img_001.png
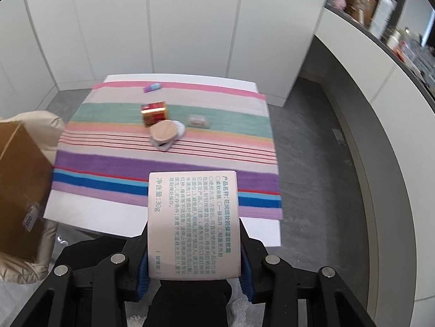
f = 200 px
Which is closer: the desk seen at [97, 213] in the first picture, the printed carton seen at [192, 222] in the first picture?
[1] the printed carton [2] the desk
[1]
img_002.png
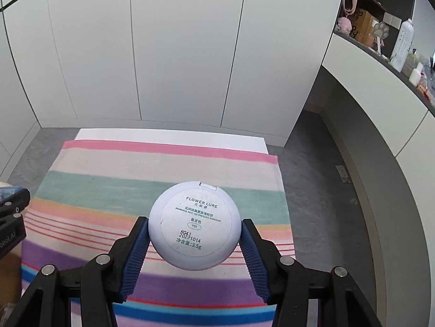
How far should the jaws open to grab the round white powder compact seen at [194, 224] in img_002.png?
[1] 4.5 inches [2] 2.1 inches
[2]
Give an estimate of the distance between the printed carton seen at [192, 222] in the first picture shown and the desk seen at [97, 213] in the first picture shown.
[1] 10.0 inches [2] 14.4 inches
[2]
